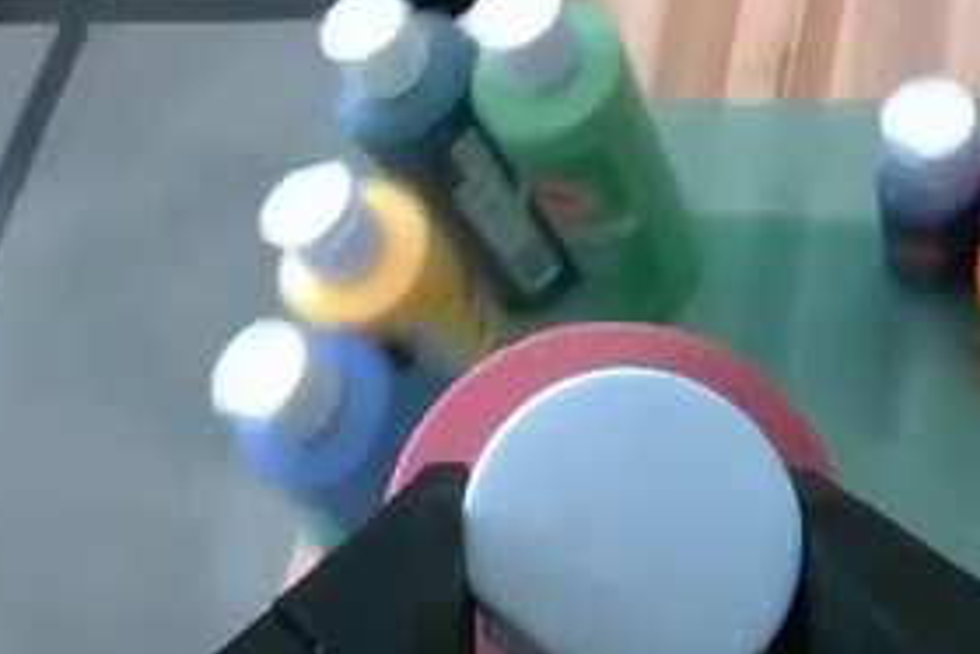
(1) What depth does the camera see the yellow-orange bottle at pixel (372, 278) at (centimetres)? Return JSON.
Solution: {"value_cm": 34.4}
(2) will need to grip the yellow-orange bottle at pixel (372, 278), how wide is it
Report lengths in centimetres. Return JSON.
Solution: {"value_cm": 4.5}
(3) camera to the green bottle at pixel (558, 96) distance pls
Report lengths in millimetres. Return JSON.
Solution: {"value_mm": 341}
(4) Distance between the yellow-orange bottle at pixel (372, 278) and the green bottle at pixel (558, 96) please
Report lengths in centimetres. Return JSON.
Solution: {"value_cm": 7.8}
